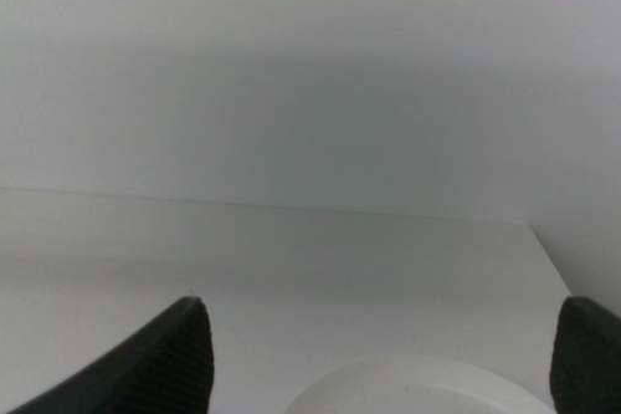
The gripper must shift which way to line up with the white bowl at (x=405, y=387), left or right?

Pretty sure it's right.

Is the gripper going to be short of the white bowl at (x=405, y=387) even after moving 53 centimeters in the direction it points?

no

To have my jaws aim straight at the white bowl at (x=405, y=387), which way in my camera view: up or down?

Down, in the image.

